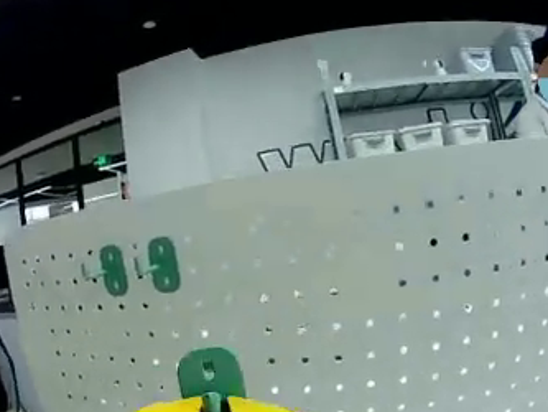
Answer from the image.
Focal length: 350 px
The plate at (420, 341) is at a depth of 0.230 m.
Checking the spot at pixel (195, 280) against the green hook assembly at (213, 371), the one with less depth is the green hook assembly at (213, 371).
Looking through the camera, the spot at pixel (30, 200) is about 3.652 m away.
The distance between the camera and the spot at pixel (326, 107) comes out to 2.742 m.
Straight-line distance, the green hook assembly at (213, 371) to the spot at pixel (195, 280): 0.141 m.
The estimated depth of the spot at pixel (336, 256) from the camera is 0.242 m.
